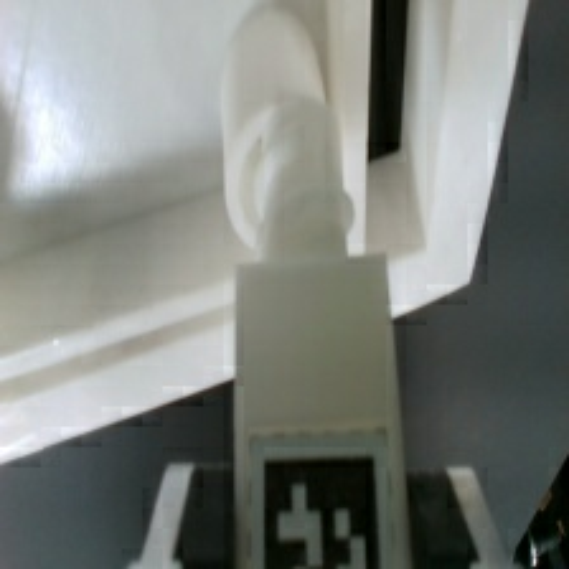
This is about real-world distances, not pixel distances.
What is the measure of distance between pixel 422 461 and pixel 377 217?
0.181m

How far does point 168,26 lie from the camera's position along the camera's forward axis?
0.120 meters

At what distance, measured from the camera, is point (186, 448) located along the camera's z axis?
236 millimetres

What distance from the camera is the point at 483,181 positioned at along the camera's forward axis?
13.1cm

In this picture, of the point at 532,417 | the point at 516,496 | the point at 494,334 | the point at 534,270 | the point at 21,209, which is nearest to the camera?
the point at 21,209

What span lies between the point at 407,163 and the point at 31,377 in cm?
14.5

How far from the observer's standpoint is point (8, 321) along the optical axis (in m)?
0.138

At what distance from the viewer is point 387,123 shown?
15.0 cm

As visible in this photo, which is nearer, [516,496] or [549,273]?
[549,273]

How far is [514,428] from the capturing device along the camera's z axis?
291 millimetres

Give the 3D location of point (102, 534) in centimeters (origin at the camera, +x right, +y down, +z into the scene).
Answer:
(-12.4, 9.6, 26.9)

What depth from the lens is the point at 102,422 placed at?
160 millimetres

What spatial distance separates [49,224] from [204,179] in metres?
0.056

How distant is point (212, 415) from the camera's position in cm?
22.3

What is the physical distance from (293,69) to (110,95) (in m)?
0.059

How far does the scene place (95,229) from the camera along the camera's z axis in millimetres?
148

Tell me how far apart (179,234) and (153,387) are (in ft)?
0.119

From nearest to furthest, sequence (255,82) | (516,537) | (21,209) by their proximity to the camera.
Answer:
(255,82)
(21,209)
(516,537)

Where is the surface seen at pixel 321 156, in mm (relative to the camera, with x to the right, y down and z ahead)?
(7, -15, 88)

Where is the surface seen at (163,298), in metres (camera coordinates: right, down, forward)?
(-0.042, 0.004, 0.136)

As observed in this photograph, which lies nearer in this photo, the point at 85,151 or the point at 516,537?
the point at 85,151

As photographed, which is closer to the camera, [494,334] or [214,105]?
[214,105]
